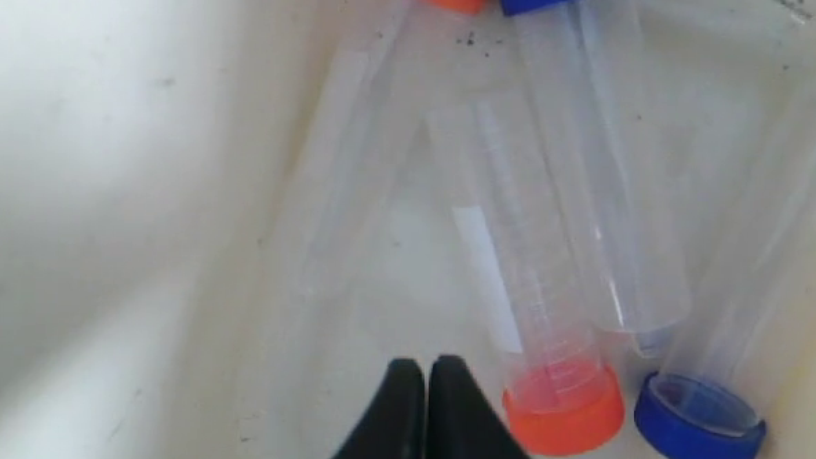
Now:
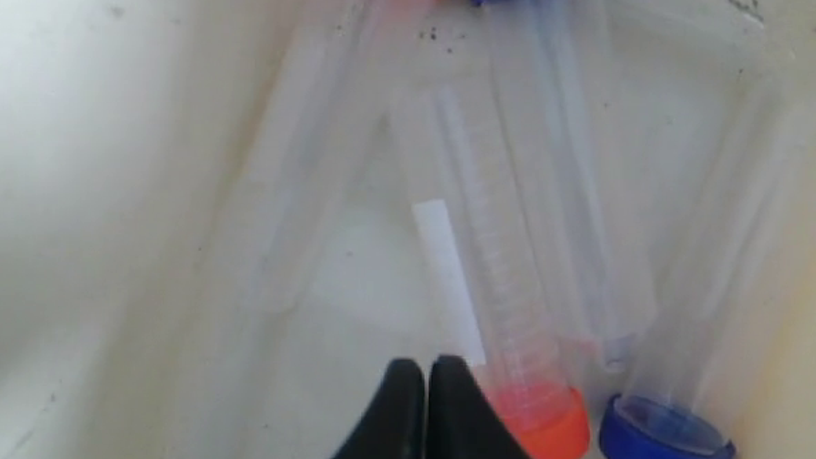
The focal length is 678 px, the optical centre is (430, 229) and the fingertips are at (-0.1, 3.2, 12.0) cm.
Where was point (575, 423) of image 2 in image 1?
[610, 404]
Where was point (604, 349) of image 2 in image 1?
[637, 339]
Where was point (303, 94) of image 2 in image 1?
[348, 103]
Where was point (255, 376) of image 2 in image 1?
[314, 351]
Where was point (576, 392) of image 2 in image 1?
[612, 374]
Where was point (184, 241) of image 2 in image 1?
[245, 237]
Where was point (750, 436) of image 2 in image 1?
[781, 417]
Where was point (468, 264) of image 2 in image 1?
[505, 264]
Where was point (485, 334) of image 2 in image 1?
[522, 326]
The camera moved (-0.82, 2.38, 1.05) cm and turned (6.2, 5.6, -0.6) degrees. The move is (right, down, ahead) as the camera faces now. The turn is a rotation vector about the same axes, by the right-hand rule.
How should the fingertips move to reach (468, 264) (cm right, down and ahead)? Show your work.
Match in image 1: (505, 264)
Lens distortion: small
Without the rotation = (505, 264) rotated by (-6.2, -5.6, 0.6) degrees = (438, 338)
Parallax in y = 338 − 264 = 74 px
Pixels from centre = 338 − 229 = 109 px
Depth = (focal length × move down − pixels from centre × move ahead) ÷ parallax = (678 × 2.38 − 109 × 1.05) ÷ 74 = (1613.64 − 114.45) ÷ 74 = 1499.19 ÷ 74 = 20.3 cm
Right of the camera = (x − centre x) × depth ÷ focal length = (468 − 430) × 20.3 ÷ 678 = 1.1 cm
Down from the camera = (y − centre y) × depth ÷ focal length = (264 − 229) × 20.3 ÷ 678 = 1.0 cm
Offset = (right, down, depth) − fingertips = (1.1, 1.0, 20.3) − (-0.1, 3.2, 12.0) = (1.2, -2.2, 8.3) cm
Between the fingers? no
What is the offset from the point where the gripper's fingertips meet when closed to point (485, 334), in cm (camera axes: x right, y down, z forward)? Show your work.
Match in image 1: (522, 326)
Lens distortion: small
Without the rotation = (522, 326) rotated by (-6.2, -5.6, 0.6) degrees = (455, 402)
Parallax in y = 402 − 334 = 68 px
Pixels from centre = 402 − 229 = 173 px
Depth = (focal length × move down − pixels from centre × move ahead) ÷ parallax = (678 × 2.38 − 173 × 1.05) ÷ 68 = (1613.64 − 181.65) ÷ 68 = 1431.99 ÷ 68 = 21.1 cm
Right of the camera = (x − centre x) × depth ÷ focal length = (485 − 430) × 21.1 ÷ 678 = 1.7 cm
Down from the camera = (y − centre y) × depth ÷ focal length = (334 − 229) × 21.1 ÷ 678 = 3.3 cm
Offset = (right, down, depth) − fingertips = (1.7, 3.3, 21.1) − (-0.1, 3.2, 12.0) = (1.8, 0.1, 9.1) cm
Between the fingers? no
